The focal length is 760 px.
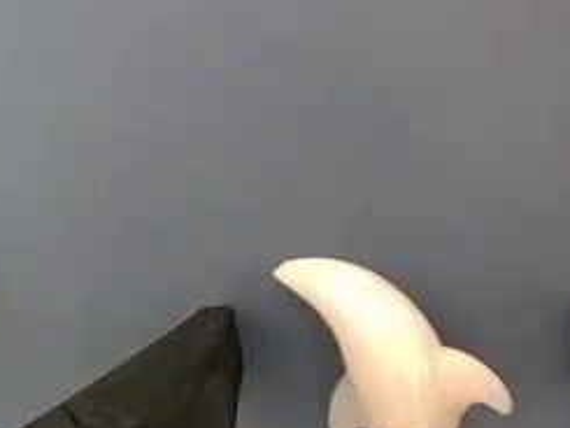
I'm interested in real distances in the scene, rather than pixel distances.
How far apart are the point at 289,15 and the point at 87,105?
29mm

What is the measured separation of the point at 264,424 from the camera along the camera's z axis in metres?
0.108

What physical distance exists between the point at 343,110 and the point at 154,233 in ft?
0.100

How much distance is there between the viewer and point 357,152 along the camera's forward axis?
102 millimetres

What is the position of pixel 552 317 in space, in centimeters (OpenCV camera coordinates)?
(3.8, 1.5, 10.5)

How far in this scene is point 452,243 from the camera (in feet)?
0.340

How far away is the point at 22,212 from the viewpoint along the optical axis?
0.345 ft

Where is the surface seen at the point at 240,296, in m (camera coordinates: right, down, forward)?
(-0.006, 0.011, 0.106)

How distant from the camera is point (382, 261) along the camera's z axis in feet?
0.343

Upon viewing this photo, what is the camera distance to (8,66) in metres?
0.102

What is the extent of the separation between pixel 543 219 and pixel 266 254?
1.51 inches

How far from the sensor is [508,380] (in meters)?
0.106

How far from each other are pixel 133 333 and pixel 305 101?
0.132 ft

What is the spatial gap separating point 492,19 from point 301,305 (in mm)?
46

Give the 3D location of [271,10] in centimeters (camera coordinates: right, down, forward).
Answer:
(-0.2, -2.7, 10.0)

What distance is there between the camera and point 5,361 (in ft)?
0.356

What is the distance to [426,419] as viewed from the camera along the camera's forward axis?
98mm

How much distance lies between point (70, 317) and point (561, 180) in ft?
0.231
